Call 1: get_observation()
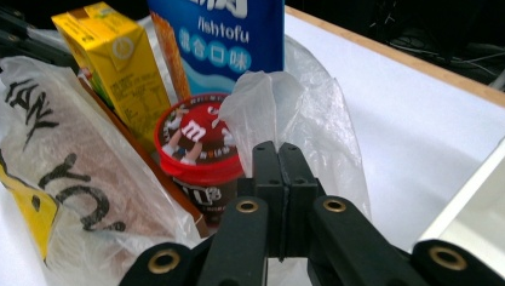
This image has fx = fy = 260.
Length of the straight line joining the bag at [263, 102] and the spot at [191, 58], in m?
0.086 meters
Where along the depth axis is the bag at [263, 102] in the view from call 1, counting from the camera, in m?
0.120 meters
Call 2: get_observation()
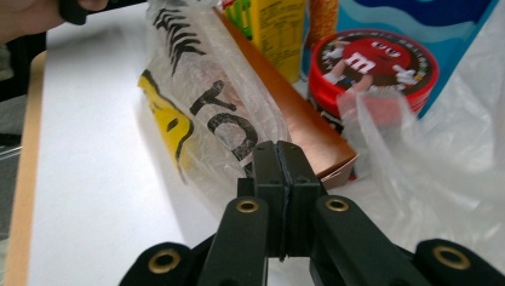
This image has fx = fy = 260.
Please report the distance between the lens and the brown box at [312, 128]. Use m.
0.140 meters
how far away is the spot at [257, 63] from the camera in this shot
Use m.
0.177 meters
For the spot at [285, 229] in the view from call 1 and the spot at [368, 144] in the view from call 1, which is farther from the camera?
the spot at [368, 144] in the view from call 1
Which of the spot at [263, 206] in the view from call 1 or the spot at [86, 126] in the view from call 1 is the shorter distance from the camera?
the spot at [263, 206] in the view from call 1
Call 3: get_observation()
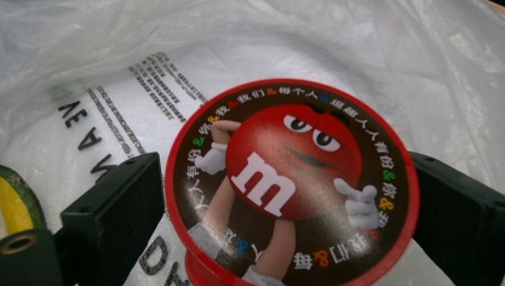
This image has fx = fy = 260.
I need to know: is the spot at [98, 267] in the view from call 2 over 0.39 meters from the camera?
no
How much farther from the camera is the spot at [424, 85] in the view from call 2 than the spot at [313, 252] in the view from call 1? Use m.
0.051 meters
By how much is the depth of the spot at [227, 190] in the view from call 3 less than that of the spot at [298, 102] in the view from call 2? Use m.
0.095 meters
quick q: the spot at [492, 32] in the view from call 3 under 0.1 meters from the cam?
no
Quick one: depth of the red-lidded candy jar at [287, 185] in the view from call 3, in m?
0.061 meters
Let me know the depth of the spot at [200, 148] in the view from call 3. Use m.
0.069 meters
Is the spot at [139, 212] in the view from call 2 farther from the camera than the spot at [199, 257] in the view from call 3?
yes
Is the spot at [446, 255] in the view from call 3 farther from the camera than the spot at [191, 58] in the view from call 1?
no
